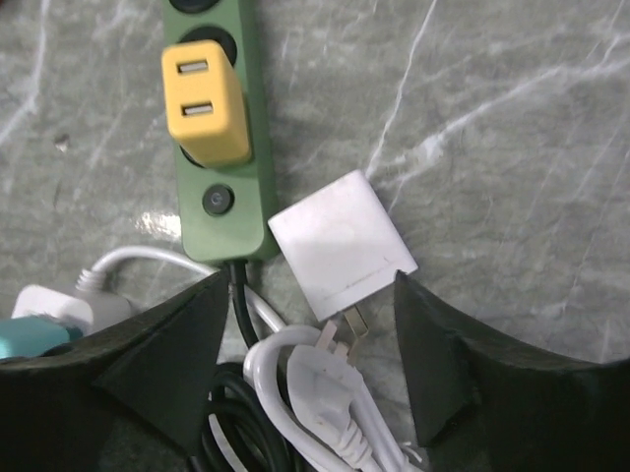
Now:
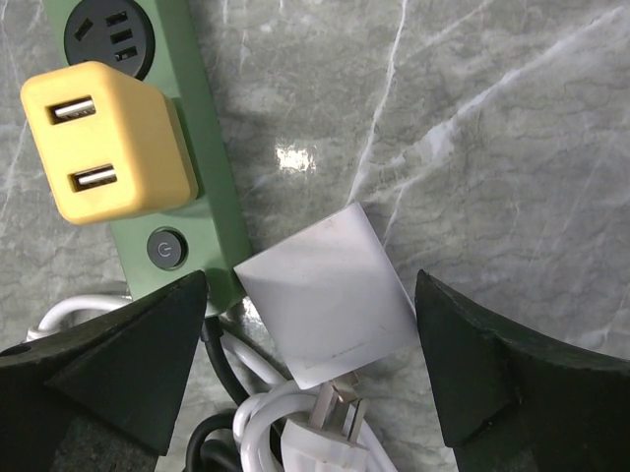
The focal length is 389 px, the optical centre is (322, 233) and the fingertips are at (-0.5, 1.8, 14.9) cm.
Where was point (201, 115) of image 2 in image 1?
[259, 111]
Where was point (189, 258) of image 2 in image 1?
[234, 207]
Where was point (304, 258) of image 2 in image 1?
[323, 208]
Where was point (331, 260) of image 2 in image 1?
[344, 210]
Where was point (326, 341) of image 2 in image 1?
[340, 274]
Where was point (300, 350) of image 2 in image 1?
[319, 283]
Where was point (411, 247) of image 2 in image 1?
[407, 226]
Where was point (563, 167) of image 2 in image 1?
[524, 172]
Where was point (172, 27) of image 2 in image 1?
[249, 51]
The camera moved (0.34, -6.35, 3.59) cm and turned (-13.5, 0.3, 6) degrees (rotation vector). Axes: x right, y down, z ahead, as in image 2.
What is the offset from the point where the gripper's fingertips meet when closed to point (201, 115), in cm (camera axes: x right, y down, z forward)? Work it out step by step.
In image 1: (259, 111)
Lens distortion: small
Without the rotation = (259, 111) rotated by (13.5, -0.3, -6) degrees = (231, 9)
Shift in y = 9 − 115 = -106 px
Pixels from centre = 9 − 233 = -224 px
Depth = (focal length × move down − pixels from centre × move ahead) / shift = (389 × (-6.35) − (-224) × 3.59) / (-106) = (-2470.15 − (-804.16)) / (-106) = -1665.99 / (-106) = 15.7 cm
Right of the camera = (x − centre x) × depth / focal length = (201 − 322) × 15.7 / 389 = -4.9 cm
Down from the camera = (y − centre y) × depth / focal length = (115 − 233) × 15.7 / 389 = -4.8 cm
From the fingertips = (right, down, depth) − fingertips = (-4.9, -4.8, 15.7) − (-0.5, 1.8, 14.9) = (-4.4, -6.6, 0.8) cm
Would closing now pinch that exact spot? no
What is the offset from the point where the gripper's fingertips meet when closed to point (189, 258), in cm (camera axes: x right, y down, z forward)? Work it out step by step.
In image 1: (234, 207)
Lens distortion: small
Without the rotation = (234, 207) rotated by (13.5, -0.3, -6) degrees = (221, 122)
Shift in y = 122 − 258 = -136 px
Pixels from centre = 122 − 233 = -111 px
Depth = (focal length × move down − pixels from centre × move ahead) / shift = (389 × (-6.35) − (-111) × 3.59) / (-136) = (-2470.15 − (-398.49)) / (-136) = -2071.66 / (-136) = 15.2 cm
Right of the camera = (x − centre x) × depth / focal length = (189 − 322) × 15.2 / 389 = -5.2 cm
Down from the camera = (y − centre y) × depth / focal length = (258 − 233) × 15.2 / 389 = 1.0 cm
From the fingertips = (right, down, depth) − fingertips = (-5.2, 1.0, 15.2) − (-0.5, 1.8, 14.9) = (-4.7, -0.8, 0.3) cm
Would closing now pinch that exact spot? maybe
